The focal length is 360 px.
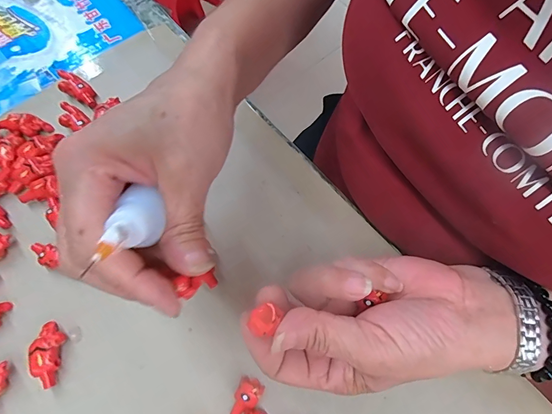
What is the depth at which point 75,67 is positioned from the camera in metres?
0.37

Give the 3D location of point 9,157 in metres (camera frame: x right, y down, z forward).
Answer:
(-0.213, -0.040, 0.327)

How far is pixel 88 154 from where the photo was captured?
0.17m

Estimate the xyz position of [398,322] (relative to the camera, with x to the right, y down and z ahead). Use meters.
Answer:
(0.063, 0.059, 0.179)

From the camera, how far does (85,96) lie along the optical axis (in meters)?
0.34

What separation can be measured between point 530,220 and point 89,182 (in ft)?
0.68

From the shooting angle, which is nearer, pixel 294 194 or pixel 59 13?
pixel 294 194

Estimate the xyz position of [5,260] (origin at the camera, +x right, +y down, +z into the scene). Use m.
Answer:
(-0.202, 0.041, 0.305)

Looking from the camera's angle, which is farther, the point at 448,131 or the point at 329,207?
the point at 329,207

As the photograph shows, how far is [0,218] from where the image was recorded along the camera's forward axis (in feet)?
1.02

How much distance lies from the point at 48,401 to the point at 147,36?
321 mm

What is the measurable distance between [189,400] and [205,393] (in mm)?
11

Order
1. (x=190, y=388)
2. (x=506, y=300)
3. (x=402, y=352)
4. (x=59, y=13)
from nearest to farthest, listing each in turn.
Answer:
(x=402, y=352) < (x=506, y=300) < (x=190, y=388) < (x=59, y=13)

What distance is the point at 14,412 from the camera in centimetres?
26.9

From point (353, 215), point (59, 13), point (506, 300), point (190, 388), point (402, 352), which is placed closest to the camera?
point (402, 352)

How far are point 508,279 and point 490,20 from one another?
5.81 inches

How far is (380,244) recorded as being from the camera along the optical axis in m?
0.28

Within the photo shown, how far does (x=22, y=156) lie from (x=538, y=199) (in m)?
0.37

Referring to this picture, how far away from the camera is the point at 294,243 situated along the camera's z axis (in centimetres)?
29.3

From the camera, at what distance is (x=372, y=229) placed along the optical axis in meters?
0.29

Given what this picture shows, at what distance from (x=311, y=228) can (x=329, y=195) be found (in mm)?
34

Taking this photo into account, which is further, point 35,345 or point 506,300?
point 35,345

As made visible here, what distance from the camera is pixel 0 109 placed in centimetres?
35.8
